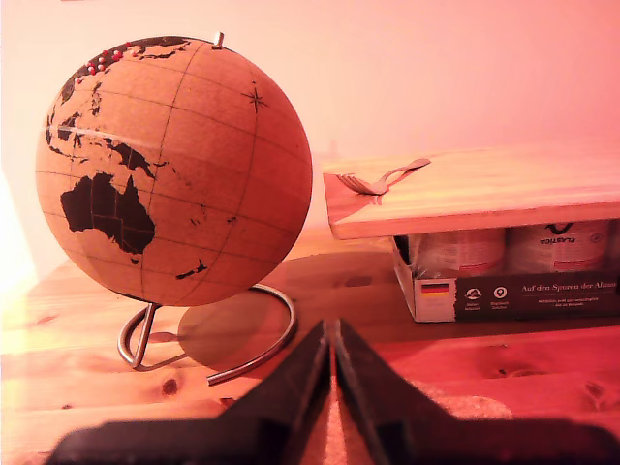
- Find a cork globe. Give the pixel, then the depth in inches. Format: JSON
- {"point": [174, 170], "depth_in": 12.9}
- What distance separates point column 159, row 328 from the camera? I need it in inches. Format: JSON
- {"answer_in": 21.0}
